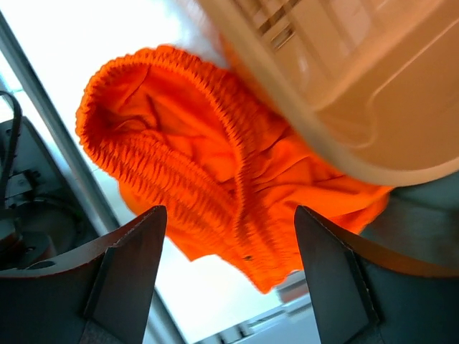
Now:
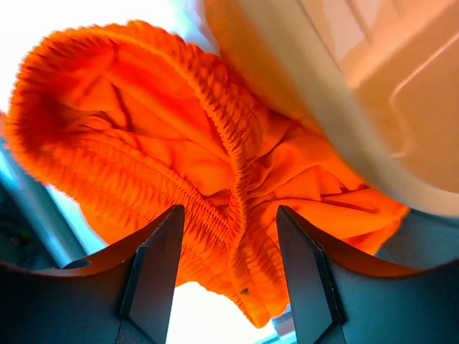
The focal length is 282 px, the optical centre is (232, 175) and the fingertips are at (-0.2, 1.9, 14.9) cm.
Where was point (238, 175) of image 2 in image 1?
[240, 165]
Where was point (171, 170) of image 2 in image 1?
[193, 161]
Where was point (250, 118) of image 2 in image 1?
[253, 121]
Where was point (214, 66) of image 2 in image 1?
[226, 80]
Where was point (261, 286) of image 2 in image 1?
[262, 255]
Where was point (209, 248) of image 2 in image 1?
[223, 224]
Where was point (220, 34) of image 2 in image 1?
[230, 54]
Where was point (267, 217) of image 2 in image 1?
[268, 200]
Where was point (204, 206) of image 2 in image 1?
[218, 190]
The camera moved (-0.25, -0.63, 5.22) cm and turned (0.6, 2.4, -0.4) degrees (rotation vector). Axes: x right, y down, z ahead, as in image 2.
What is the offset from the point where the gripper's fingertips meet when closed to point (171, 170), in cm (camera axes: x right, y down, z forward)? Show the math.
In image 1: (193, 161)
Lens distortion: small
Corrected for the turn = (193, 161) rotated by (-0.6, -2.4, 0.4) degrees = (181, 164)
Parallax in x = 181 − 171 = 10 px
Pixels from centre = 181 − 232 = -51 px
Depth = (focal length × move right − pixels from centre × move ahead) ÷ parallax = (282 × (-0.25) − (-51) × 5.22) ÷ 10 = (-70.5 − (-266.22)) ÷ 10 = 195.72 ÷ 10 = 19.6 cm
Right of the camera = (x − centre x) × depth ÷ focal length = (171 − 232) × 19.6 ÷ 282 = -4.2 cm
Down from the camera = (y − centre y) × depth ÷ focal length = (170 − 175) × 19.6 ÷ 282 = -0.3 cm
From the fingertips = (right, down, depth) − fingertips = (-4.2, -0.3, 19.6) − (-0.2, 1.9, 14.9) = (-4.0, -2.2, 4.7) cm
Between the fingers? no
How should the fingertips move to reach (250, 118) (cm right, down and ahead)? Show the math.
In image 1: (253, 121)
Lens distortion: small
Corrected for the turn = (253, 121) rotated by (-0.6, -2.4, 0.4) degrees = (241, 124)
Parallax in x = 241 − 250 = -9 px, too small to triangulate
Estimated depth ≈ 18.2 cm
Right of the camera = (x − centre x) × depth ÷ focal length = (250 − 232) × 18.2 ÷ 282 = 1.2 cm
Down from the camera = (y − centre y) × depth ÷ focal length = (118 − 175) × 18.2 ÷ 282 = -3.7 cm
From the fingertips = (right, down, depth) − fingertips = (1.2, -3.7, 18.2) − (-0.2, 1.9, 14.9) = (1.4, -5.6, 3.3) cm
Between the fingers? no
